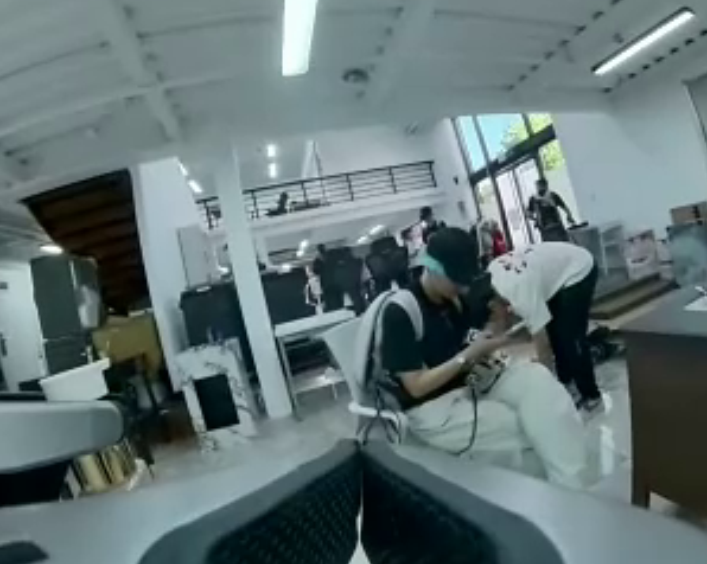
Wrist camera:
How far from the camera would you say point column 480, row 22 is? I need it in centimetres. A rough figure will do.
It's 247 centimetres away.
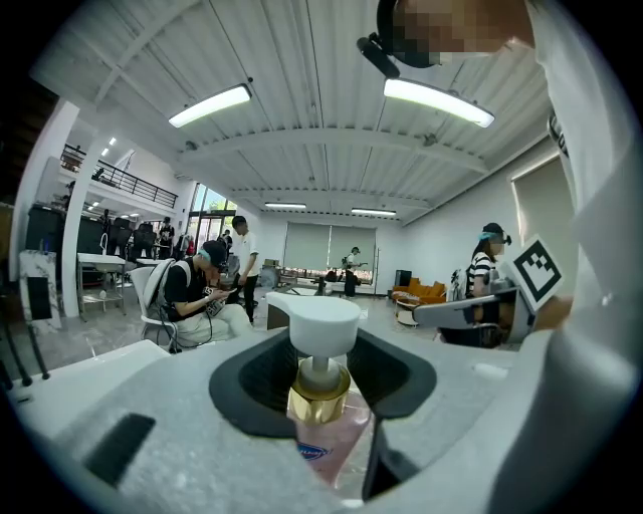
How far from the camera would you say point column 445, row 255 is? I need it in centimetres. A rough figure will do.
It's 306 centimetres away.
